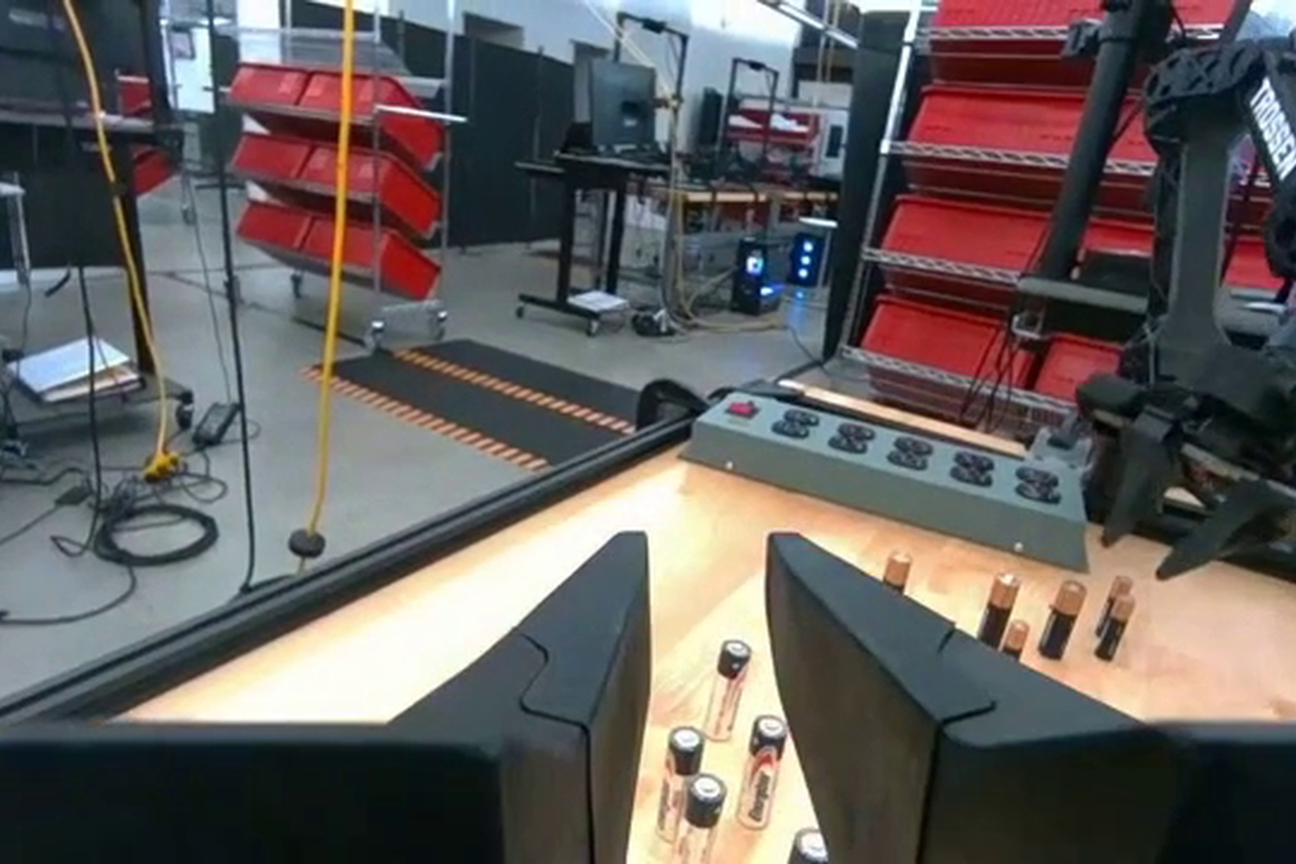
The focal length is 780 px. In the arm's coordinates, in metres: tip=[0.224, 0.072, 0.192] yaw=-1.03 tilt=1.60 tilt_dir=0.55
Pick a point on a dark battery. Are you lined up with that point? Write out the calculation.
Dark battery: pixel (1071, 596)
Going straight down, the gripper lands: below the image
Gap right in the image ≈ 0.269 m
Gap up in the image ≈ 0.319 m
Image right, in the arm's axes = (cos(yaw), sin(yaw)) = (cos(-1.03), sin(-1.03)) = (0.515, -0.857)
Image up, in the arm's axes = (-sin(yaw), cos(yaw)) = (0.857, 0.515)
Move = gap right * image right + gap up * image up = 0.269 * (0.515, -0.857) + 0.319 * (0.857, 0.515) = (0.412, -0.066) m
Target = tip + move = (0.224, 0.072) + (0.412, -0.066) = (0.636, 0.006) m
Length of the move = sqrt(0.412^2 + (-0.066)^2) = 0.417 m
Lined up (within 0.02 m)? 0.417 >= 0.02, so no
